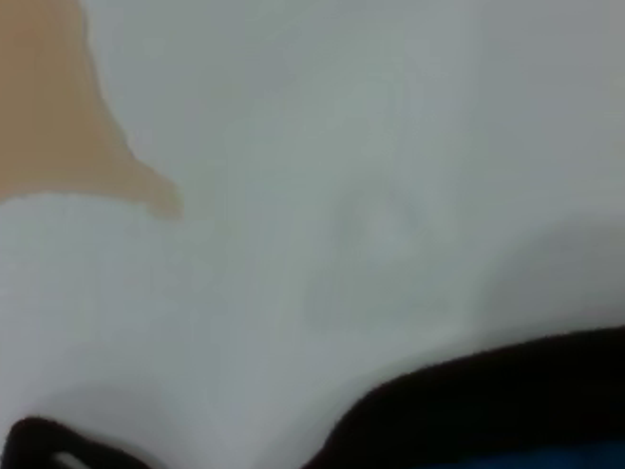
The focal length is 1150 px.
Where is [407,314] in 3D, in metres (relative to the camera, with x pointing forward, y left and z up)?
(0.189, -0.015, -0.013)

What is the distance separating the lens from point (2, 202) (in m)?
0.183

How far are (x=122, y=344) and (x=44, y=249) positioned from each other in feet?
0.066

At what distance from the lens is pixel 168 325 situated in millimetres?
188

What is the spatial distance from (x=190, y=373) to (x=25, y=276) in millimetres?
31

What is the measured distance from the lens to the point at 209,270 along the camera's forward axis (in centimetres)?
18.6

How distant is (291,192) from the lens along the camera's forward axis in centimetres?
18.4

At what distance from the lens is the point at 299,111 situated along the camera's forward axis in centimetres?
18.2

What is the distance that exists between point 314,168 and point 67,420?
5.8cm

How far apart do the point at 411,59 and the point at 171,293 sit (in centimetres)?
5.4

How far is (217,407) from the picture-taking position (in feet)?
0.625

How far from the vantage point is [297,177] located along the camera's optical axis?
0.184 metres

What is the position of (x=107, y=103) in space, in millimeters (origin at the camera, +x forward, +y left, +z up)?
(181, 33, 21)

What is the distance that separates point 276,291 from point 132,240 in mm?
25

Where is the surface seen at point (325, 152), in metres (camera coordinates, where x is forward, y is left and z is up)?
(0.183, -0.002, 0.013)

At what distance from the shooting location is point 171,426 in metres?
0.190

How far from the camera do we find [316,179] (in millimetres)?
184

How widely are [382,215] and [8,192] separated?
60mm
